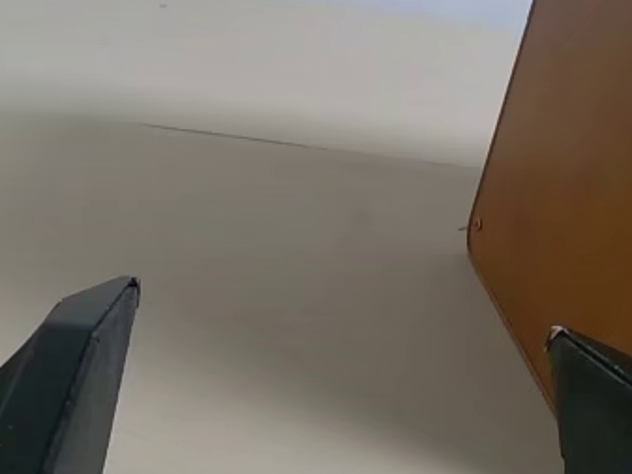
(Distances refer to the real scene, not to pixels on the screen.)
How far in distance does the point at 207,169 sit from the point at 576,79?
0.166 m

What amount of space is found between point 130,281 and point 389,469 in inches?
4.43

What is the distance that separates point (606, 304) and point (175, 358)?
0.405ft

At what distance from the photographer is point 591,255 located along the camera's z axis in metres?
0.213

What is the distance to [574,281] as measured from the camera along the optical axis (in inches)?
8.69

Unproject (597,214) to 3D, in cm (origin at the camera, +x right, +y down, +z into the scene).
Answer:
(8.0, -0.6, 21.2)

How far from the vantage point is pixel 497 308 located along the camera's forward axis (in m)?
0.270

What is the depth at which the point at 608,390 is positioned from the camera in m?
0.091

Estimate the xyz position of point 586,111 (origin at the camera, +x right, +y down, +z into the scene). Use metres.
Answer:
(0.080, -0.037, 0.223)

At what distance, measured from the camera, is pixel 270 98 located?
42.1cm

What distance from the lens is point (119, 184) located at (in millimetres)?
309

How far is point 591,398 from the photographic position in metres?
0.096

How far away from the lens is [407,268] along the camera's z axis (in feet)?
0.923

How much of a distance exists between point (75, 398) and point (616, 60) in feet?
0.608

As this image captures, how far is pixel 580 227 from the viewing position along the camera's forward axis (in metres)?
0.220

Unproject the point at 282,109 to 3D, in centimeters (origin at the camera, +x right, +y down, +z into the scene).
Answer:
(-1.9, -7.0, 41.0)

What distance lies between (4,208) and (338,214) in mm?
131

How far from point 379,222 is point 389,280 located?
0.045 m
